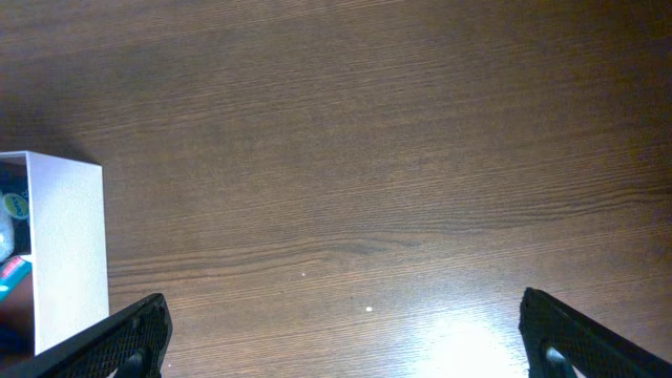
**How should I move, left or right, to get my gripper in line with the box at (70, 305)?**
left

**Please estimate how far the box lies ahead of the gripper tips along its pointing axis.**
6.2 inches

